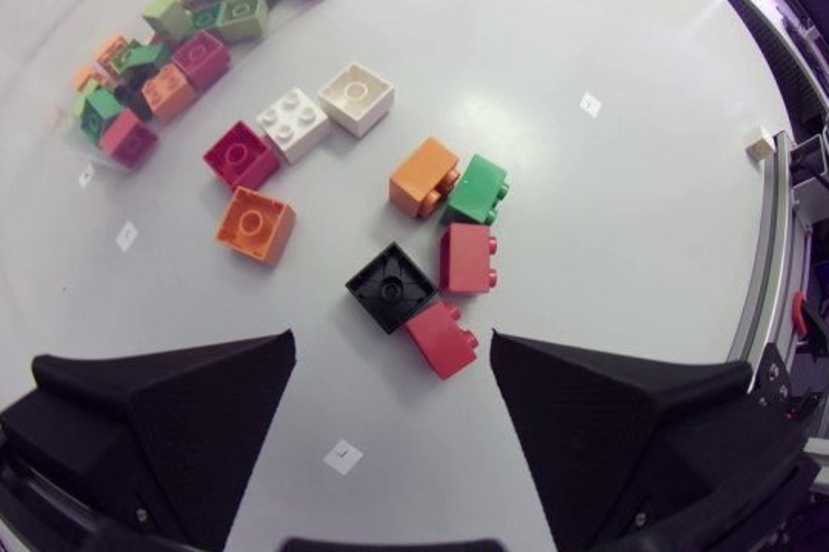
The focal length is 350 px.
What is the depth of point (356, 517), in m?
0.159
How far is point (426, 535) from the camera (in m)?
0.157
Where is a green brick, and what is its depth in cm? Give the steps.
Location: (479, 189)
Edge pixels: (454, 187), (495, 205)
Span in pixels = sqrt((495 - 454)**2 + (205 - 187)**2) = 45 px
True span ~ 2.2 cm
Depth = focal length * true span / span in pixels = 350 * 2.2 / 45 = 17.1 cm
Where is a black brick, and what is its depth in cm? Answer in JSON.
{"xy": [392, 288], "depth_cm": 16.6}
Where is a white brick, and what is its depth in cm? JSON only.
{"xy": [294, 123], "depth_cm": 18.2}
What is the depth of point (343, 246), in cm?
18.8
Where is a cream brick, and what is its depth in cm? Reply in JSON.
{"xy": [356, 96], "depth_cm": 19.0}
